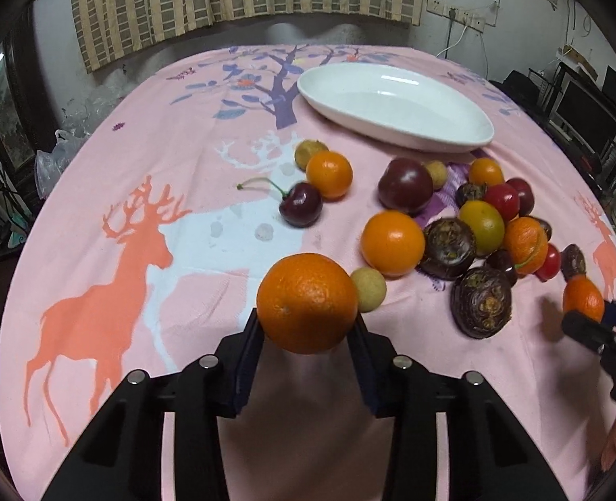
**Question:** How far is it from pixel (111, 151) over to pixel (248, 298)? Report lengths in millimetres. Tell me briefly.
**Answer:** The 3D distance between pixel (111, 151) and pixel (248, 298) comes to 297 millimetres.

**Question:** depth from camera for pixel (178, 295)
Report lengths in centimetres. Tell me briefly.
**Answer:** From where the picture was taken, pixel (178, 295) is about 14.1 centimetres away.

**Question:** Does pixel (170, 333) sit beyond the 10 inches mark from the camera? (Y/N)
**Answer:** N

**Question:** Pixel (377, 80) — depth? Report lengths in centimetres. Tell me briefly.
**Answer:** Relative to the camera, pixel (377, 80) sits at a depth of 31.8 centimetres.

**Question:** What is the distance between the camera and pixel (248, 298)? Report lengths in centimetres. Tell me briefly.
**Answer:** The range from the camera to pixel (248, 298) is 14.2 centimetres.

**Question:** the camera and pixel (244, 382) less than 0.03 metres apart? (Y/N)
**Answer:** N

